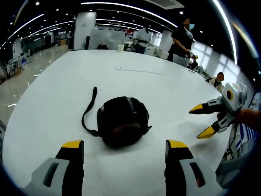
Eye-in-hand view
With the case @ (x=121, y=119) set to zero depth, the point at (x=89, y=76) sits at 23 centimeters.
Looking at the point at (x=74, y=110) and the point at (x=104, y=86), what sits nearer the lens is the point at (x=74, y=110).
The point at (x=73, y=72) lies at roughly 35 centimeters from the camera.
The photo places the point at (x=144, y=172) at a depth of 12 centimeters.
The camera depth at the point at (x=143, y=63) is 66 centimeters.
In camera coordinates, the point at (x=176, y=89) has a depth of 43 centimeters.
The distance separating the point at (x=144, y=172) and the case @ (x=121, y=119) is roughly 12 centimeters.
